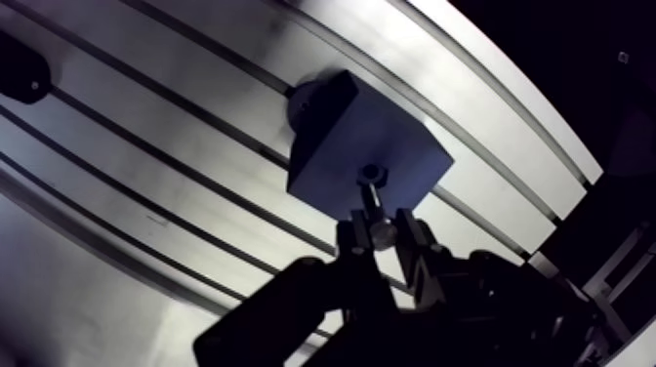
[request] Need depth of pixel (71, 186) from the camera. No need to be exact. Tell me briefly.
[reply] Looks like 12 in.
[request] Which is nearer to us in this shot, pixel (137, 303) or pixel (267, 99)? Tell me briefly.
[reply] Pixel (267, 99), it seems.
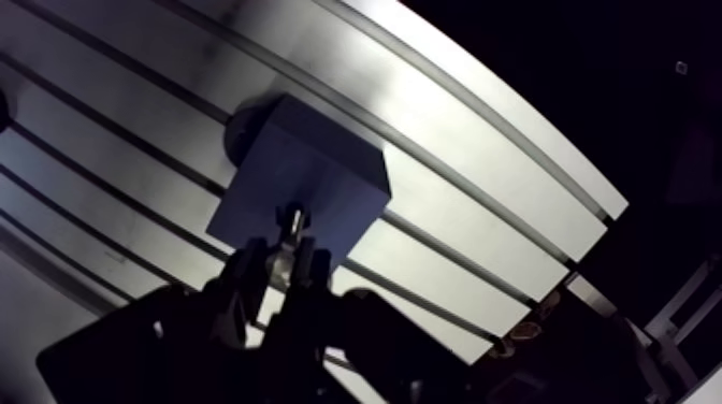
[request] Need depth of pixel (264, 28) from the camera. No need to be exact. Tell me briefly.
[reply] Looks like 9 in.
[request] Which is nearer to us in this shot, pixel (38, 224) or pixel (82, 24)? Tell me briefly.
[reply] Pixel (82, 24), it seems.
